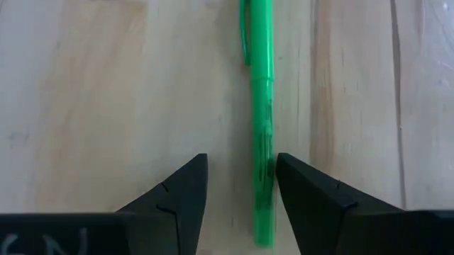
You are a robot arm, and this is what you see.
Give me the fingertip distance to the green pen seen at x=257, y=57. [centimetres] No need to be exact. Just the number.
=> 5
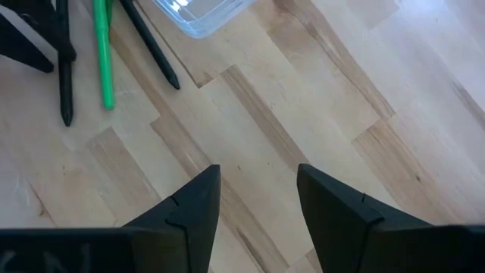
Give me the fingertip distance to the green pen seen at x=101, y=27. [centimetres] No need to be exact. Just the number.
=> 22
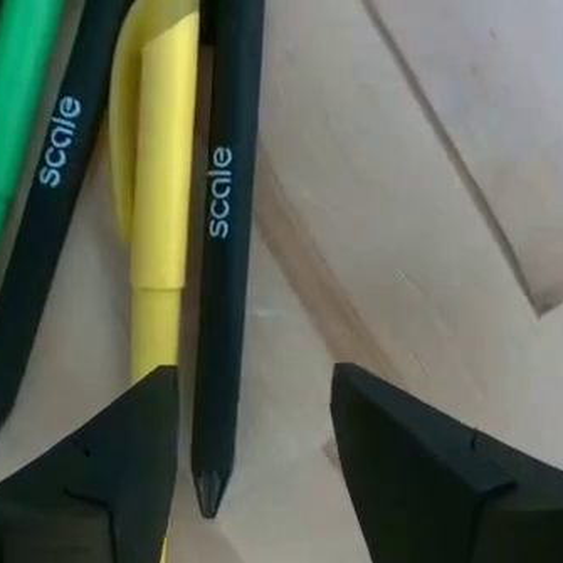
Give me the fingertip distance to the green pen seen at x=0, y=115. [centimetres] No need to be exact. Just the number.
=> 8
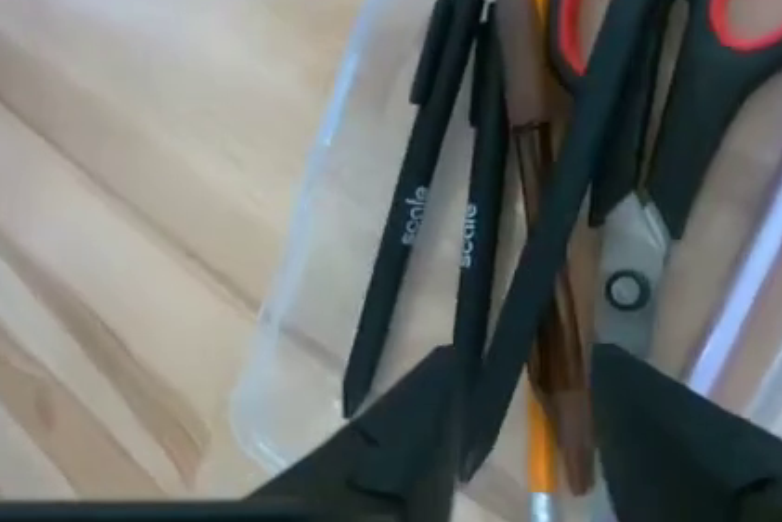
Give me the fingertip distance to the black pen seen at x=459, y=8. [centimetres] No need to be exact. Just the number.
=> 11
